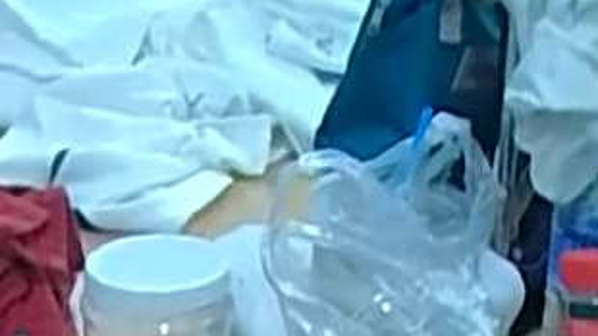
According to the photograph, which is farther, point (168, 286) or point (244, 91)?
point (244, 91)

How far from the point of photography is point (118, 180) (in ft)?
3.884

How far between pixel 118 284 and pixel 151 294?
0.022m

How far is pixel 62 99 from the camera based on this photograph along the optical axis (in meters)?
1.307

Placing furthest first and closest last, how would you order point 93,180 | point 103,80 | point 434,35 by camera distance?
point 103,80
point 93,180
point 434,35

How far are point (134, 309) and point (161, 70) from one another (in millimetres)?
630

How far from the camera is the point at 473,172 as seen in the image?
0.850m

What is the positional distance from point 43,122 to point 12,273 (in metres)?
0.487

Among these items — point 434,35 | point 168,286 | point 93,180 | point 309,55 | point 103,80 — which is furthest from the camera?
point 309,55

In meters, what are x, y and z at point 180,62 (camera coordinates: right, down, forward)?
(-0.131, -0.118, 1.389)

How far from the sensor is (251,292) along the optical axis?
93.6cm

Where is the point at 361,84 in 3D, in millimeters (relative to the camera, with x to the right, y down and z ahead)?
(49, -66, 960)

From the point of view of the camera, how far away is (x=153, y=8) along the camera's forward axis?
1469 millimetres

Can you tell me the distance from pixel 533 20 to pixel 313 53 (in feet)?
2.038

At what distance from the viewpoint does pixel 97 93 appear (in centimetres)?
129.6

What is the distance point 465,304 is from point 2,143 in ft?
2.358

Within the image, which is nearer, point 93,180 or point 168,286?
point 168,286

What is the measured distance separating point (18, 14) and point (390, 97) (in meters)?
0.548

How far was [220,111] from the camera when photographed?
1.309m

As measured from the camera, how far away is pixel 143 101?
1290mm

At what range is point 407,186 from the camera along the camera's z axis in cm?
82.8

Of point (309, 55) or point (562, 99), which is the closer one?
point (562, 99)

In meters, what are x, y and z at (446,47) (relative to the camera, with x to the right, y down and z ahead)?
(0.115, -0.094, 0.944)
